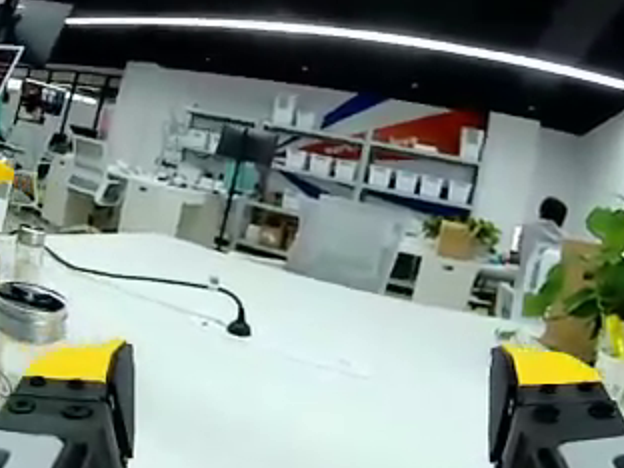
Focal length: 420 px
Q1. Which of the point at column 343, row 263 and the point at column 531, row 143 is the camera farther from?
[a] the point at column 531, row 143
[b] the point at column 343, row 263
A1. a

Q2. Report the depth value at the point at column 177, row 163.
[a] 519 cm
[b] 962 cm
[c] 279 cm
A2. a

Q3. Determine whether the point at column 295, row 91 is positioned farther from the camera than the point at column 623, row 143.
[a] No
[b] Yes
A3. b

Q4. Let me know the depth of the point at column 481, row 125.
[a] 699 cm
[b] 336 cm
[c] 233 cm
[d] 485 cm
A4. d

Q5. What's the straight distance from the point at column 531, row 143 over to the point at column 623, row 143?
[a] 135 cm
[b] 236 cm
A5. a

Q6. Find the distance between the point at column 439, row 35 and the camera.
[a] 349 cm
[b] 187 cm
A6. a

